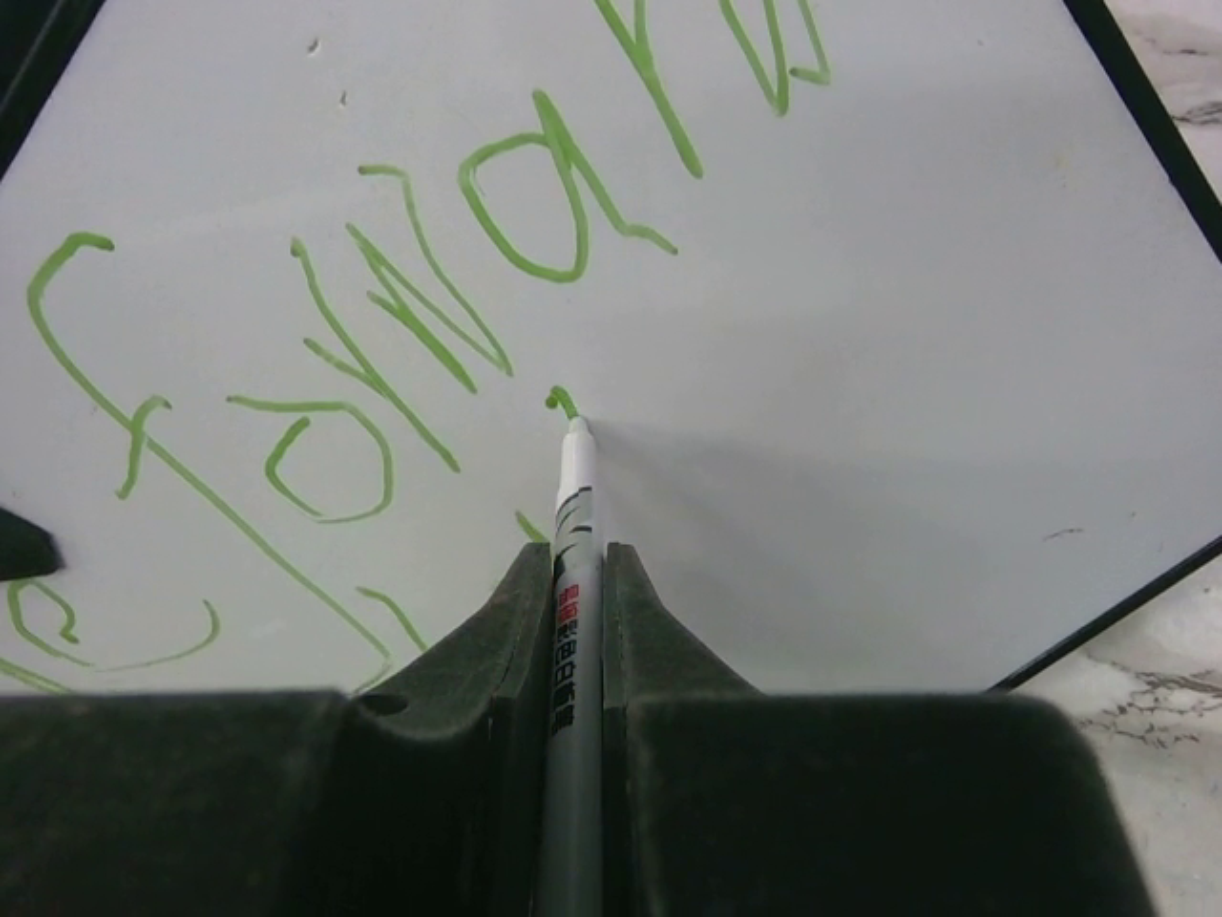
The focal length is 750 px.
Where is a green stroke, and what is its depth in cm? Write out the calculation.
Pixel: (554, 138)
Endpoints: (505, 257), (598, 178)
Size in pixels = sqrt((598 - 505)^2 + (257 - 178)^2) = 122 px
Physical size: about 2.7 cm
Distance = focal length * physical size / size in pixels = 750 * 2.7 / 122 = 16.6 cm
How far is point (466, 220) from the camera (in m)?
0.17
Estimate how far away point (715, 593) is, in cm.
22.5
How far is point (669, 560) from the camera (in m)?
0.22
